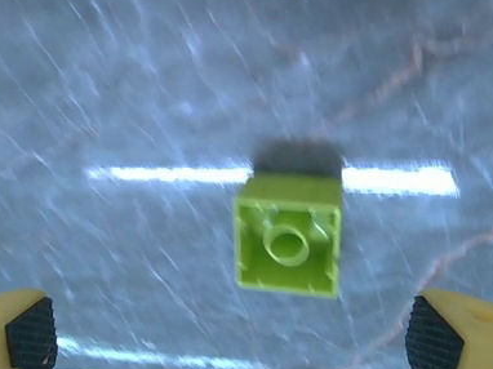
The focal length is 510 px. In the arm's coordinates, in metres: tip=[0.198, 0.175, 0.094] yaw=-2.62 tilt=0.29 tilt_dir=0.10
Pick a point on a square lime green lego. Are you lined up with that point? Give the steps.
Square lime green lego: pixel (288, 216)
Where the gripper would land: (294, 151)
Offset right in the picture ≈ 0.001 m
Offset up in the picture ≈ -0.014 m
Picture right, in the arm's axes = (cos(yaw), sin(yaw)) = (cos(-2.62), sin(-2.62)) = (-0.867, -0.498)
Picture up, in the arm's axes = (-sin(yaw), cos(yaw)) = (0.498, -0.867)
Move = offset right · picture right + offset up · picture up = 0.001 · (-0.867, -0.498) + (-0.014) · (0.498, -0.867) = (-0.008, 0.012) m
Target = tip + move = (0.198, 0.175) + (-0.008, 0.012) = (0.190, 0.187) m
Length of the move = √((-0.008)² + 0.012²) = 0.014 m
Lined up (within 0.02 m)? 0.014 < 0.02, so yes
